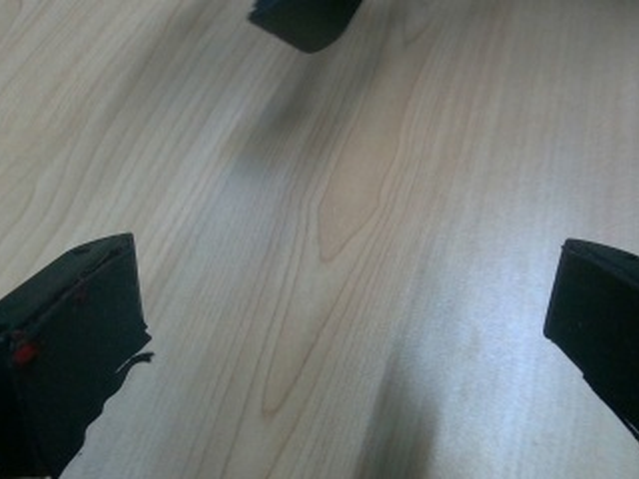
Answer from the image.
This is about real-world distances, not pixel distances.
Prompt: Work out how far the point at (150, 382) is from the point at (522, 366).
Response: My estimate is 127 mm.

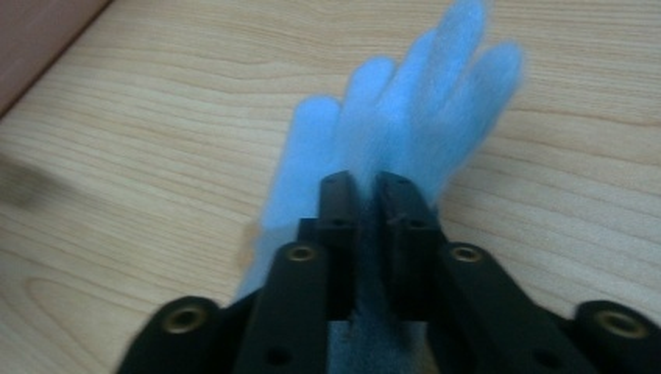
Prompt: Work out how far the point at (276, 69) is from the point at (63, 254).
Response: My estimate is 122 mm.

